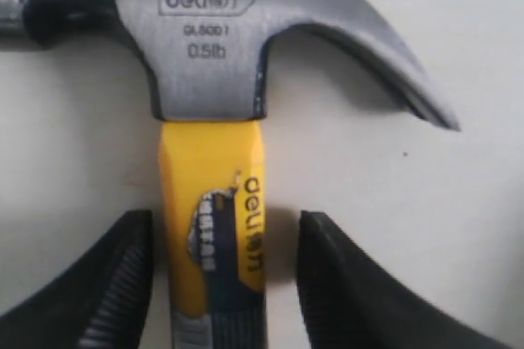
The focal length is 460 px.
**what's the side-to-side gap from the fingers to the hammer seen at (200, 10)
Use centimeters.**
0.7 cm to the left

